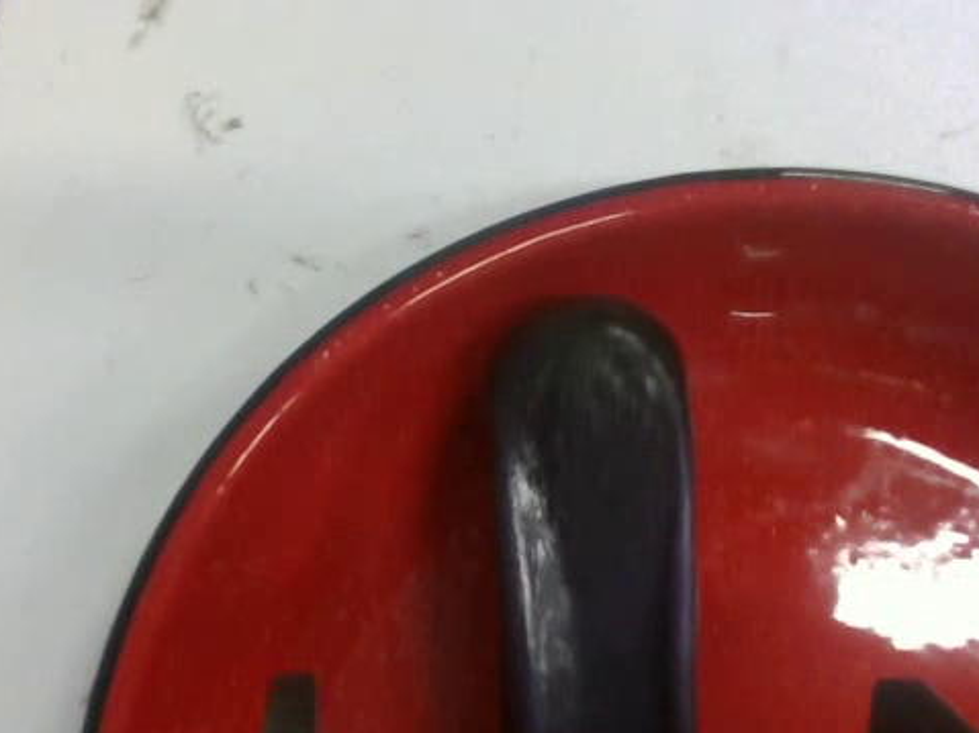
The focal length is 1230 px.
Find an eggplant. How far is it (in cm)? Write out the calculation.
Position in the image: (595, 533)
Opposite edges: (506, 609), (695, 597)
Apparent size = sqrt((695 - 506)^2 + (609 - 597)^2) = 189 px
Real size ≈ 3.5 cm
Distance = focal length * real size / apparent size = 1230 * 3.5 / 189 = 22.8 cm
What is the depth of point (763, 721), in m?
0.240
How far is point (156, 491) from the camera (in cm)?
26.6
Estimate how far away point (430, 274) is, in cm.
24.8
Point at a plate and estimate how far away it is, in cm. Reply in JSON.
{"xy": [321, 533], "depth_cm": 25.3}
